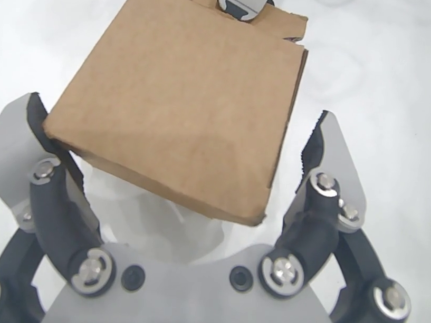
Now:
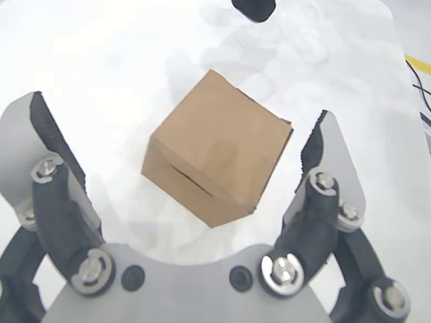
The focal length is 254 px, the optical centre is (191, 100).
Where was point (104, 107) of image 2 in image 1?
[29, 78]
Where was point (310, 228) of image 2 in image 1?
on the gripper
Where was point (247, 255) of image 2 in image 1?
on the gripper
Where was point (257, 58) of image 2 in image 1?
out of view
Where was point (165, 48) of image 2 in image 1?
out of view
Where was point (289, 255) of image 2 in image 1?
on the gripper
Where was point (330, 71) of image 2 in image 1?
out of view
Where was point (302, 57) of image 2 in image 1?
out of view
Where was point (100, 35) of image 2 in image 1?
out of view
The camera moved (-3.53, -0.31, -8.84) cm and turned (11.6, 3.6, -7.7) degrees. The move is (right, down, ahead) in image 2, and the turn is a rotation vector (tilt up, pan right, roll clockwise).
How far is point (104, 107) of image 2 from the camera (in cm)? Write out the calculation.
Match in image 1: (29, 78)
Lens distortion: small
With the camera's turn undone = (29, 78) rotated by (-11.6, -3.6, 7.7) degrees = (8, 106)
Shift in x = 8 - 104 = -96 px
Pixels from centre = 8 - 191 = -183 px
Depth = (focal length * move right - pixels from centre * move ahead) / shift = (254 * (-3.53) - (-183) * (-8.84)) / (-96) = (-896.62 - 1617.72) / (-96) = -2514.34 / (-96) = 26.2 cm
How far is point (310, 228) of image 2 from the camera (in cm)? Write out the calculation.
Match in image 1: it moves with the camera, so can't triangulate
Estimated depth ~ 6.9 cm
